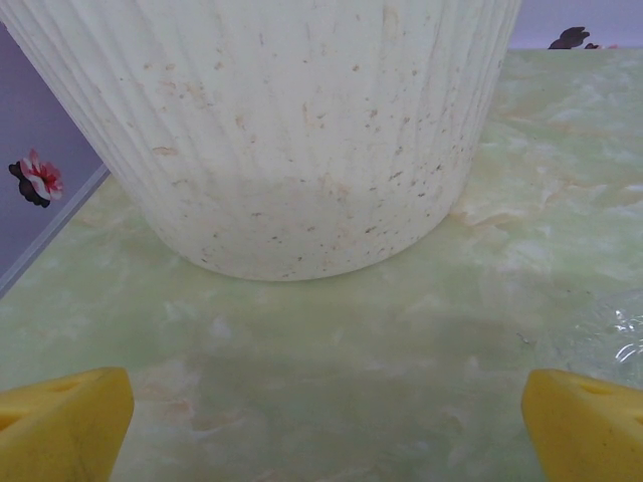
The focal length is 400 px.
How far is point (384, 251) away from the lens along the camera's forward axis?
19.2cm

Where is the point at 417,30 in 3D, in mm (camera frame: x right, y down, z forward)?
(26, -57, 107)

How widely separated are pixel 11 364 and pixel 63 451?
156 millimetres

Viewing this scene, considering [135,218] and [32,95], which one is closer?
[135,218]

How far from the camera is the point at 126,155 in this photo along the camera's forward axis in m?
0.15

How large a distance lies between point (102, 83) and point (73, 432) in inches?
3.91

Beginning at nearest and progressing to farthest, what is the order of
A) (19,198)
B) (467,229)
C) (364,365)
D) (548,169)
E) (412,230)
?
1. (364,365)
2. (412,230)
3. (467,229)
4. (548,169)
5. (19,198)

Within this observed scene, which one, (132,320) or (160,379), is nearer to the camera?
(160,379)

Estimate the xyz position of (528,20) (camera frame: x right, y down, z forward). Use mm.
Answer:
(196, -208, 369)

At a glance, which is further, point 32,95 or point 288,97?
point 32,95

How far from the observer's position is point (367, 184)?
156 millimetres

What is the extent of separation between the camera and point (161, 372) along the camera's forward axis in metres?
0.18

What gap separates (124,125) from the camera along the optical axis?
0.438ft

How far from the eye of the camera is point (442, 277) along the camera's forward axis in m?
0.20

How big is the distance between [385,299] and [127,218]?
0.17 meters

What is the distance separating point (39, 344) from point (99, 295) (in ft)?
0.11

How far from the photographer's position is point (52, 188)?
318 mm

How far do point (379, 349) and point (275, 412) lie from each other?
51mm

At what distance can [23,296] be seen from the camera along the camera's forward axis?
8.48 inches

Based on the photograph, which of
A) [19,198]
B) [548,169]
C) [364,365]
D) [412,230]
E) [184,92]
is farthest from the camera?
[19,198]

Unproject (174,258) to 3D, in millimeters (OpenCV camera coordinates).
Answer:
(-83, 10, 223)

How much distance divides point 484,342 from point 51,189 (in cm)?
33.5

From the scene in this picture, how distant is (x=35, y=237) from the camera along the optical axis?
0.30 metres
